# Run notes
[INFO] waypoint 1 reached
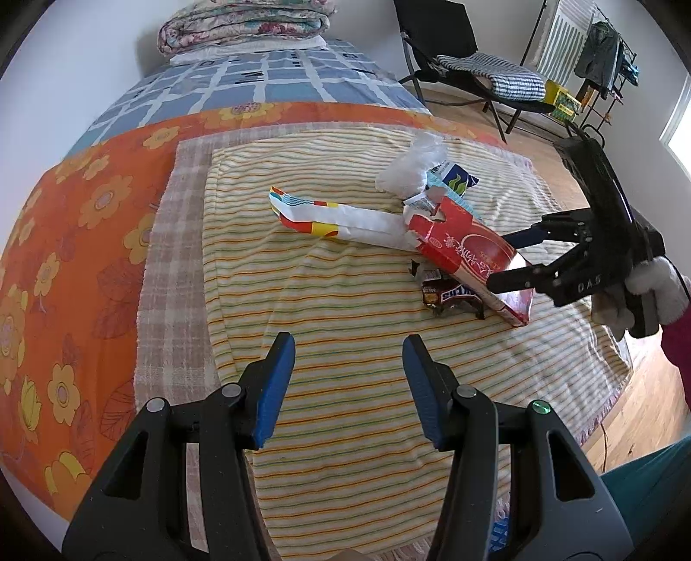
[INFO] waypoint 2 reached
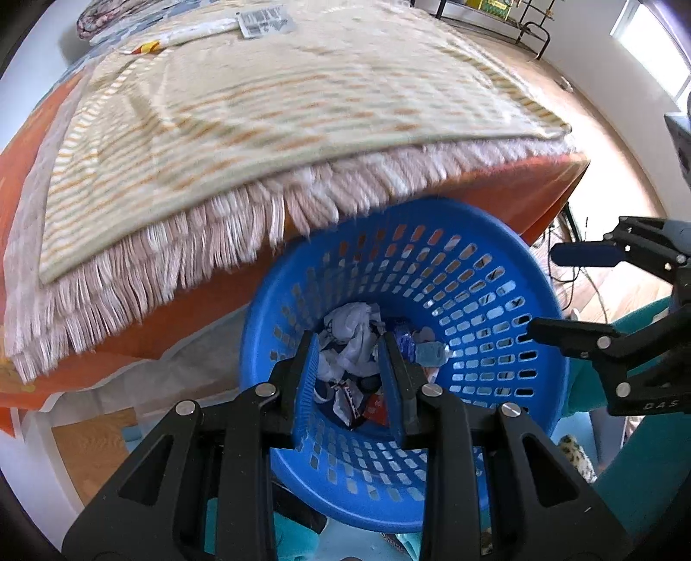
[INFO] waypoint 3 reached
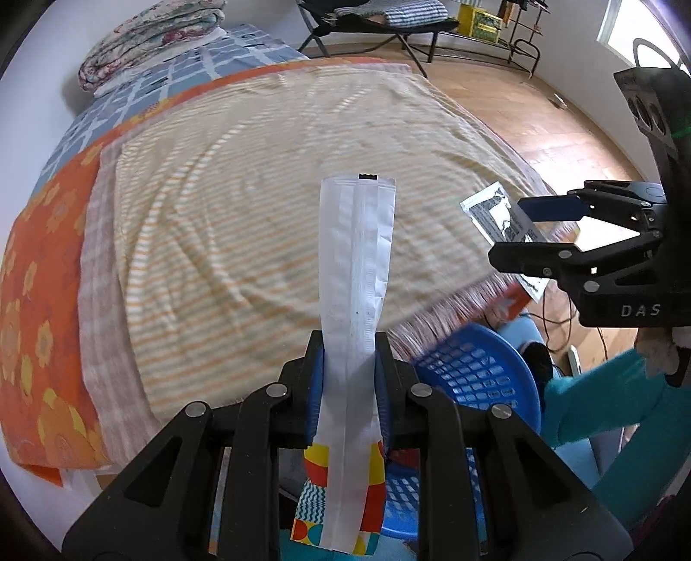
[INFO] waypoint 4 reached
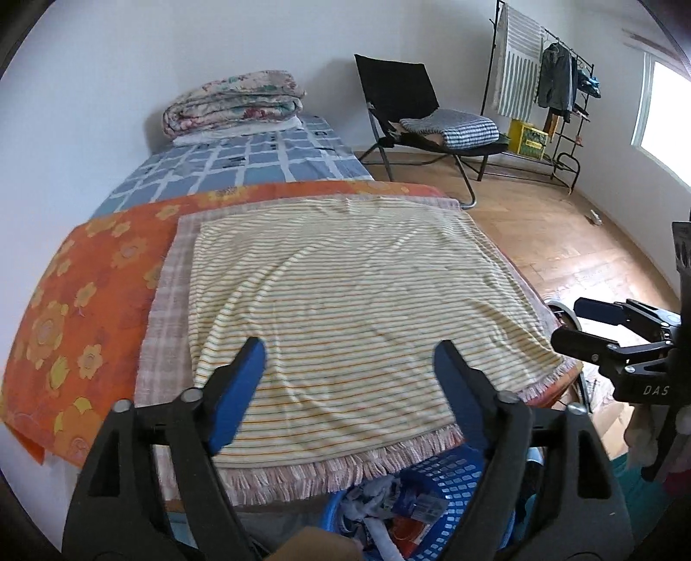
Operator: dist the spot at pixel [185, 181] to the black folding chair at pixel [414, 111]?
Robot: 135.6 cm
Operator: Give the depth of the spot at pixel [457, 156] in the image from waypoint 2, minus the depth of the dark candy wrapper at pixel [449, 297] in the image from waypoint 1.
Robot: -6.8 cm
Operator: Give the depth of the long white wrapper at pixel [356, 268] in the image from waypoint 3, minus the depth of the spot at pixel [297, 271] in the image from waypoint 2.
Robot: -6.0 cm
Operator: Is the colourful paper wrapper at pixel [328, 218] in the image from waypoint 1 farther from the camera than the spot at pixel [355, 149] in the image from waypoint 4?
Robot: no
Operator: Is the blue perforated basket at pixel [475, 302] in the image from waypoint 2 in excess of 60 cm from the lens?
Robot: no
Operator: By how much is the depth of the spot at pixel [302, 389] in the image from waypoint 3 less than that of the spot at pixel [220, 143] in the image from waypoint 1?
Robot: 21.3 cm
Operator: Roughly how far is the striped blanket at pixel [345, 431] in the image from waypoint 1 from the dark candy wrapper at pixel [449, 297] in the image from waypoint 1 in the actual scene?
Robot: 13.7 cm
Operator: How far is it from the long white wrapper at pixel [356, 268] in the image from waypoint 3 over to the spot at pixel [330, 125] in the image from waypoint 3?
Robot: 27.8 cm
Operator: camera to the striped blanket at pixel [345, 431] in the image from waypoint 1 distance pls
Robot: 16.0 cm
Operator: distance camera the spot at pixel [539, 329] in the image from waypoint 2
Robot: 11.3 cm
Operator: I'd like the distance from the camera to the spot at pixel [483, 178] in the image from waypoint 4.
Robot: 173.3 cm
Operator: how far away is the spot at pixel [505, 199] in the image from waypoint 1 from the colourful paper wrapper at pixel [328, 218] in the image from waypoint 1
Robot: 28.9 cm
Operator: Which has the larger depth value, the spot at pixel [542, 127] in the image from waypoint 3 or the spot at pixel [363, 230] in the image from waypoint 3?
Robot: the spot at pixel [542, 127] in the image from waypoint 3
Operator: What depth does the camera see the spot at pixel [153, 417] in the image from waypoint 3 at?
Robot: 15.5 cm
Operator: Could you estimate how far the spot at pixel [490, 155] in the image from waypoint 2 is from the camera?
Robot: 15.8 cm
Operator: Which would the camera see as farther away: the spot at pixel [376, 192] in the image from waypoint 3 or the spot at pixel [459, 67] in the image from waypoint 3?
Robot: the spot at pixel [459, 67] in the image from waypoint 3
